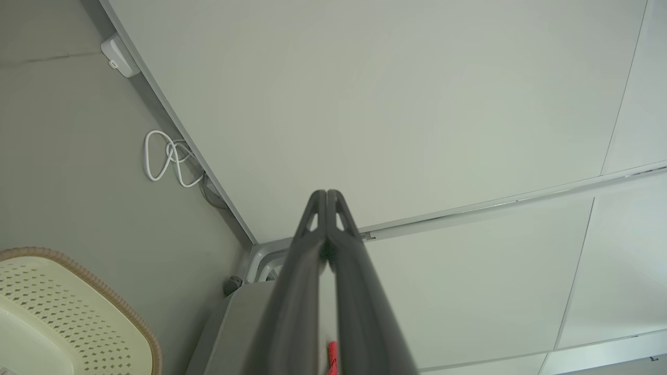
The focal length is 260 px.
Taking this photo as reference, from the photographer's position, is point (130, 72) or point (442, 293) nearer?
point (130, 72)

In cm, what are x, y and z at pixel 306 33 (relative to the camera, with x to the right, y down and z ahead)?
(-6.2, -33.7, 57.8)

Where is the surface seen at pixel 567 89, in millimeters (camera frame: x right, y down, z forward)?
(602, -232, 628)

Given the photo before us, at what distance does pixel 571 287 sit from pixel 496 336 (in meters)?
0.431

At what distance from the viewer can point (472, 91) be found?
63.8 centimetres

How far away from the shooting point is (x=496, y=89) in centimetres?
63.3

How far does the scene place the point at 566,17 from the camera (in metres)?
0.547

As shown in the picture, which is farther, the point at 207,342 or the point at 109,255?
the point at 207,342

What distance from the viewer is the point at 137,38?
58.3 centimetres

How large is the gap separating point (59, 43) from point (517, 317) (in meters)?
1.805

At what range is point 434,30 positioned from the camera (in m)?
0.570

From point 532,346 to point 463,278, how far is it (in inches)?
29.80

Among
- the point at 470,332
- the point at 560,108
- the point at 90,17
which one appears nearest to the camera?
the point at 90,17

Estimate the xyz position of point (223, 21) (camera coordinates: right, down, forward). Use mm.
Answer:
(-251, -362, 566)

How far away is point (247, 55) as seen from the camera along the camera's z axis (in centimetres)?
60.3

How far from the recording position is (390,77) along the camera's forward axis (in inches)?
24.56

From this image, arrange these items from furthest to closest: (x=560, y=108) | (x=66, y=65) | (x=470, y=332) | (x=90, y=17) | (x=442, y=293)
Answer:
(x=470, y=332) > (x=442, y=293) > (x=560, y=108) > (x=90, y=17) > (x=66, y=65)

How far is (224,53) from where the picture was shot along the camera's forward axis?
1.972 feet

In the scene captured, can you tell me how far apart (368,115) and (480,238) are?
606 mm

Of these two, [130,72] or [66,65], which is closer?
[66,65]

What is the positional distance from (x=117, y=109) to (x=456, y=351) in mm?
1728

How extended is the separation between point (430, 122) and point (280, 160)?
0.435 m

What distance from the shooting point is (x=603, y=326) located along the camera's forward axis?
1.134 meters
